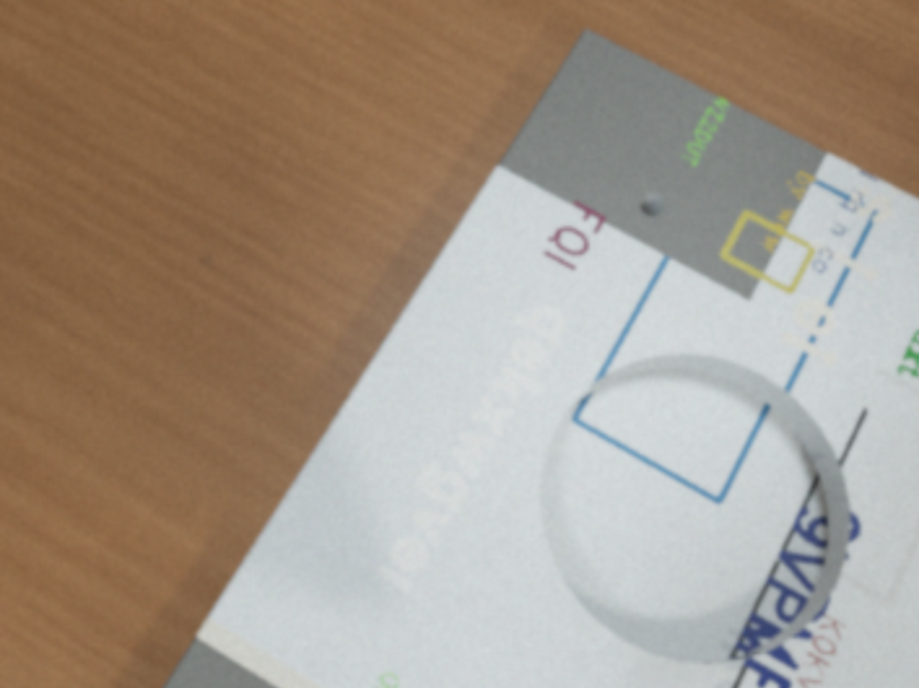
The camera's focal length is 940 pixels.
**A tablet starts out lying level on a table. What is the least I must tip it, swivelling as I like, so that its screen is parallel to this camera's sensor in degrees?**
20

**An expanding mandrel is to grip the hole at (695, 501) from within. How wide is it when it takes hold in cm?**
5

